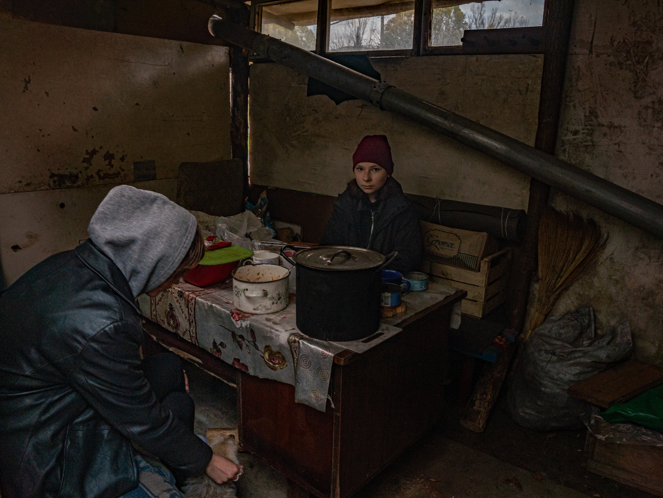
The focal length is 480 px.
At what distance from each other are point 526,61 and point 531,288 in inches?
64.2

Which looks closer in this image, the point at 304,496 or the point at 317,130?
the point at 304,496

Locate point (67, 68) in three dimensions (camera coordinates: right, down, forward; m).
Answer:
(-2.08, -1.42, 3.79)

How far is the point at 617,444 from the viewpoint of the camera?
268 cm

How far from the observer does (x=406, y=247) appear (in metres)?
3.08

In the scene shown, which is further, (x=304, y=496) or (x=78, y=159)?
(x=78, y=159)

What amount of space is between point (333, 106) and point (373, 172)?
5.07 ft

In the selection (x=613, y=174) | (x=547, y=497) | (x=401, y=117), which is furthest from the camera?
(x=401, y=117)

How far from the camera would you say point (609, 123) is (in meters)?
3.10

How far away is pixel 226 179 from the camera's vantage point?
5.03 m

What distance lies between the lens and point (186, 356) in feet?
9.13

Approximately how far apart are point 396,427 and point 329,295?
911mm

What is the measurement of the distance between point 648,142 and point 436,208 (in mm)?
1450

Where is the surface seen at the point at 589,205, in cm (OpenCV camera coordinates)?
(178, -30, 325)

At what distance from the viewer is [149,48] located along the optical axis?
14.0 ft

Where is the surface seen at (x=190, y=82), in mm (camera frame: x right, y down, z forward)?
(-1366, -1608, 4627)

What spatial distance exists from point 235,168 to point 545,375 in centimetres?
359

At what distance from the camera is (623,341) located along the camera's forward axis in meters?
3.09

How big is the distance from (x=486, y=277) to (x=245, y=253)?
169cm

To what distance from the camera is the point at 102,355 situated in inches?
58.1

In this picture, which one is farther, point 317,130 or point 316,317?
point 317,130

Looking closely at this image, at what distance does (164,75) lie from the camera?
4407 millimetres

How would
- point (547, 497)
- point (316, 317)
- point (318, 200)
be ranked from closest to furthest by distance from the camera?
point (316, 317) < point (547, 497) < point (318, 200)
